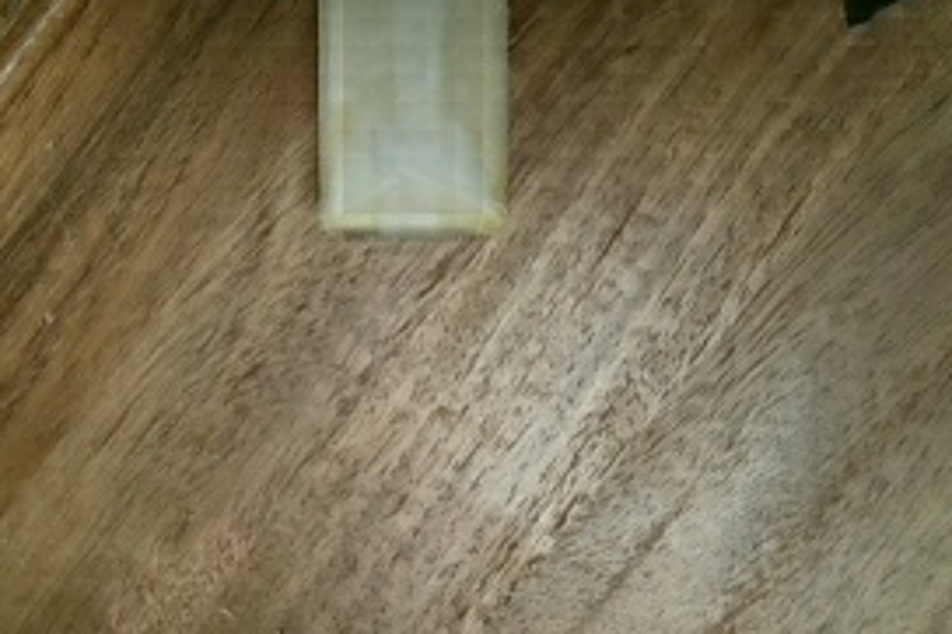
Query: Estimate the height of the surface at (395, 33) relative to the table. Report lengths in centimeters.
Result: 3.1cm
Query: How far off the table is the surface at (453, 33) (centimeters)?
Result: 3.1cm
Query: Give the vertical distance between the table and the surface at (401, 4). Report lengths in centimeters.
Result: 3.1cm
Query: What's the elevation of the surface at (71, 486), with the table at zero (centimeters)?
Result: 0.0cm
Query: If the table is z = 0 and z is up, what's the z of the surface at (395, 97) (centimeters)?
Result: 3.1cm
